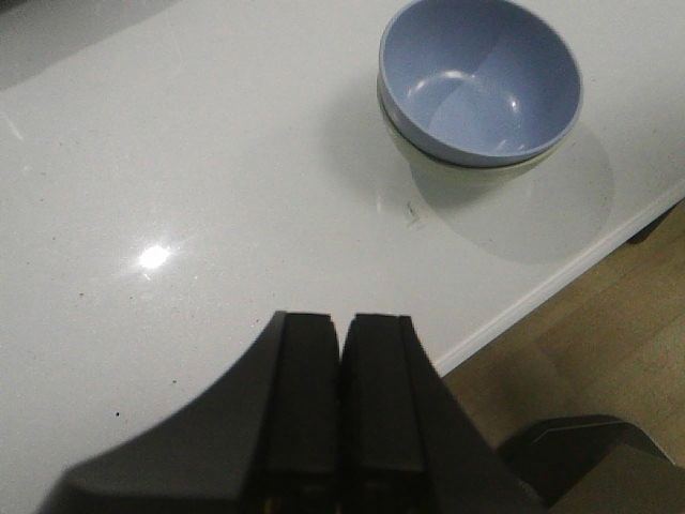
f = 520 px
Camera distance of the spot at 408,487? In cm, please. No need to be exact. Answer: 7 cm or so.
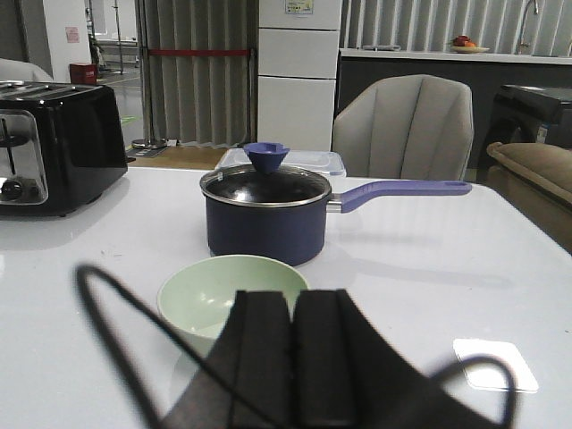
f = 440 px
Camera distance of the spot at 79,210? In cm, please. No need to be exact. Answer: 70 cm or so.
